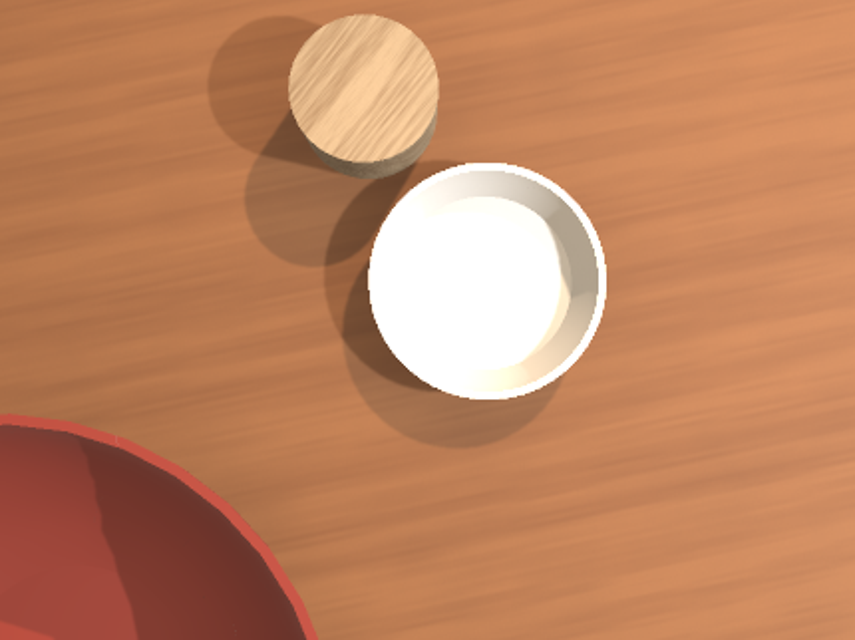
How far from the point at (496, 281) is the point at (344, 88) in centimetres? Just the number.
8.5

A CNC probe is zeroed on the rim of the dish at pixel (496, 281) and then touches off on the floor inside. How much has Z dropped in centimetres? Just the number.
1.3

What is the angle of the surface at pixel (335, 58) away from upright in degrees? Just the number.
90

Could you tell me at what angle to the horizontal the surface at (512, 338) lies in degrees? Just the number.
0

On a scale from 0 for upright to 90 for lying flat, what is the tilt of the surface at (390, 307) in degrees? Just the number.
30

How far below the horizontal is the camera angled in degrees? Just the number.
89

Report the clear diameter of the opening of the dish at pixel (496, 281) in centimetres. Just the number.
7.6

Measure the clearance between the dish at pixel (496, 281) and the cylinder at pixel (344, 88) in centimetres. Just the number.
1.0

